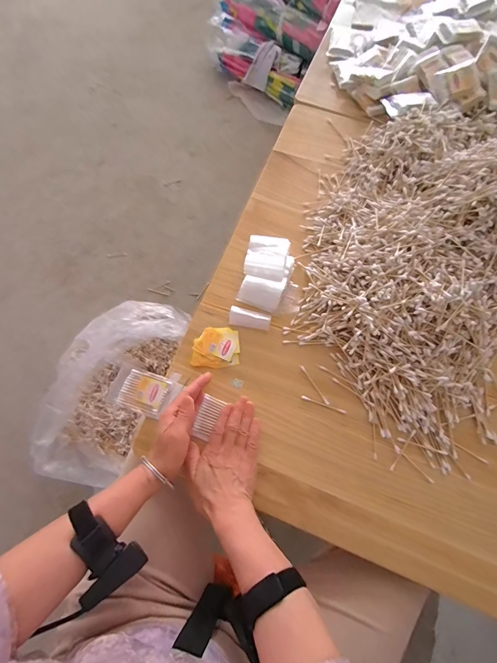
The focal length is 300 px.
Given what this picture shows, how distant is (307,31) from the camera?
45.96 inches

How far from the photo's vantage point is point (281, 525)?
2.643 feet

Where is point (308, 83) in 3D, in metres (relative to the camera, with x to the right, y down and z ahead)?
(0.132, -0.545, 0.668)

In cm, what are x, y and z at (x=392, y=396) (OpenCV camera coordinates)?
(21.3, 9.6, 44.9)

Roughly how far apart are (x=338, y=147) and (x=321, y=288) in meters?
0.312

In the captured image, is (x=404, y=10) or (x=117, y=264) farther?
(x=117, y=264)

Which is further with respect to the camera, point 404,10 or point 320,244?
point 404,10

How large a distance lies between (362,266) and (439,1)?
772 mm

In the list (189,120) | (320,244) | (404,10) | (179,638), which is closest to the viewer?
(179,638)

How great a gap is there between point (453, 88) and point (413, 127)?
0.124 m

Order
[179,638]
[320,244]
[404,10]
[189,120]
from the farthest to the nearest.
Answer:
[189,120]
[404,10]
[320,244]
[179,638]

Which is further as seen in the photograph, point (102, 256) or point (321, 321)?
point (102, 256)

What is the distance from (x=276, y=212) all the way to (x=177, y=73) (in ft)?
4.069

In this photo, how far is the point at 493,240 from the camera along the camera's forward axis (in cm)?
47.4

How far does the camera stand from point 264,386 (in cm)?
46.8

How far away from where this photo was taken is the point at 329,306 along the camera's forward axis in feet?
1.574

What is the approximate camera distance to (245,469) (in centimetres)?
41.4

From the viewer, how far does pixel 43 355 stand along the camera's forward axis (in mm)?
1064

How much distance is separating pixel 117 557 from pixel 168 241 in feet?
3.081

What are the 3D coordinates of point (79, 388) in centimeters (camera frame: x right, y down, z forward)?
(-43.9, 14.8, 79.2)

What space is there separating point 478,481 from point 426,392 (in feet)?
0.422

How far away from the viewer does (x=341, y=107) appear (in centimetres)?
65.2

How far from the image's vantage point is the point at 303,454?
0.435 metres
